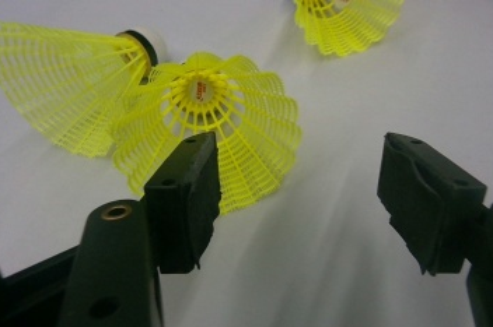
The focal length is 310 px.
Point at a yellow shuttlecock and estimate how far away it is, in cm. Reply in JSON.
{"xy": [65, 71], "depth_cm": 15.5}
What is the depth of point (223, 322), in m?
0.107
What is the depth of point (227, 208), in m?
0.130
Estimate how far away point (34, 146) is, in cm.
16.9
